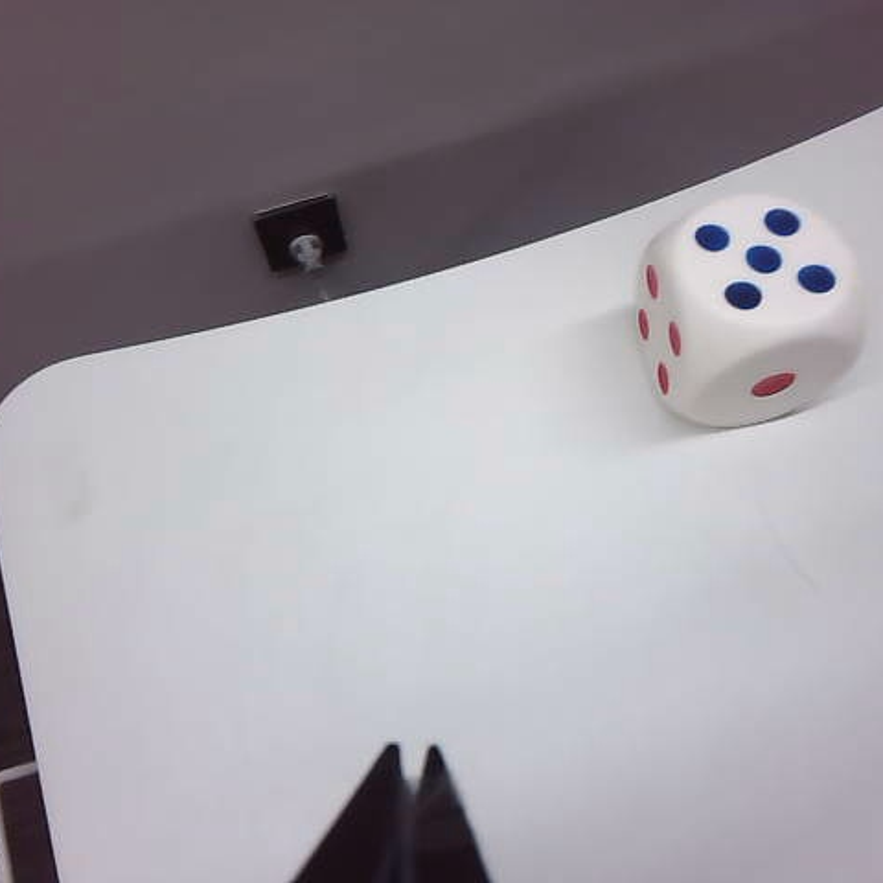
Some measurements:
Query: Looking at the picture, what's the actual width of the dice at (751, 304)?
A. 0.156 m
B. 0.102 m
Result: B
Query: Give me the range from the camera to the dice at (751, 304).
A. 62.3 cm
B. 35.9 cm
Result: B
